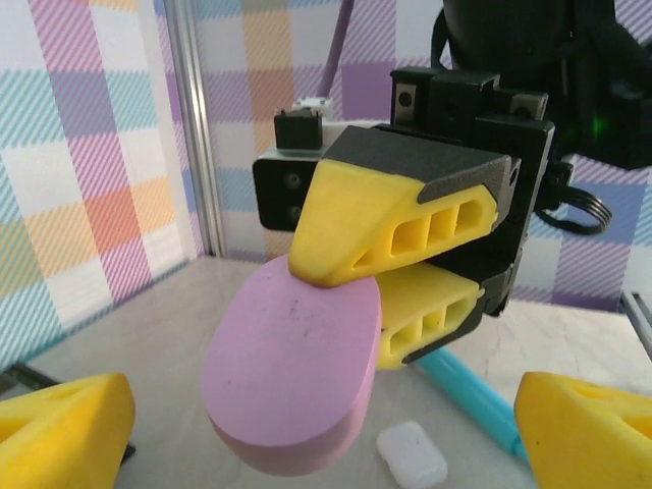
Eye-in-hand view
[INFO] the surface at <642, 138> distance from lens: 18.2 centimetres
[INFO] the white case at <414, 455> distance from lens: 32.7 centimetres
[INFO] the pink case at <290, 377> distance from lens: 8.6 centimetres
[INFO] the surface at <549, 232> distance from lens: 60.7 centimetres
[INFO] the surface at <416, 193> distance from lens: 10.3 centimetres
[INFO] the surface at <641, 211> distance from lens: 55.1 centimetres
